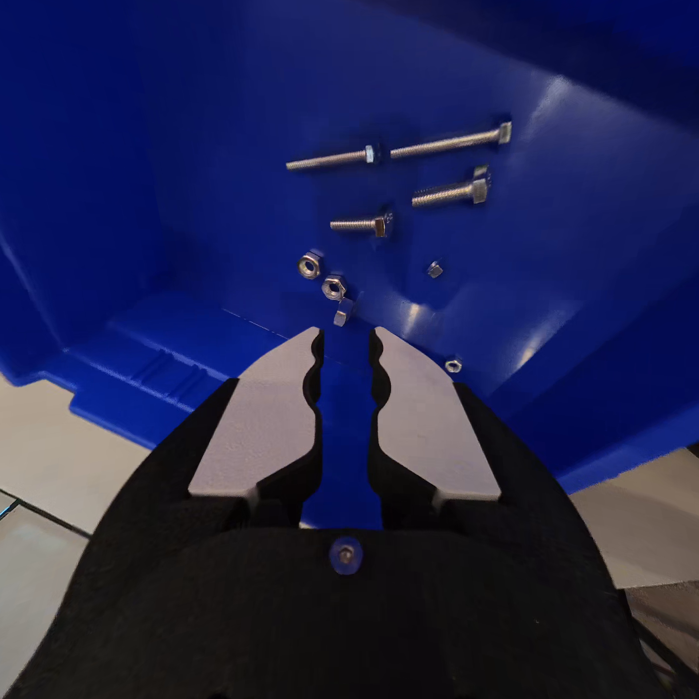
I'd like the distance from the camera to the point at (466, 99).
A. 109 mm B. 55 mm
A.
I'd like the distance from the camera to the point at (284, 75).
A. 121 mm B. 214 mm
A.
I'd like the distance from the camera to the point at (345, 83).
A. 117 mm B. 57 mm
A.
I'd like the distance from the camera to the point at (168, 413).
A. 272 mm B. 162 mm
B.
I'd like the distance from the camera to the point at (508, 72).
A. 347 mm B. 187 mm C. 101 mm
C.
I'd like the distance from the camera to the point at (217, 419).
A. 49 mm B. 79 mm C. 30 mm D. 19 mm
B.
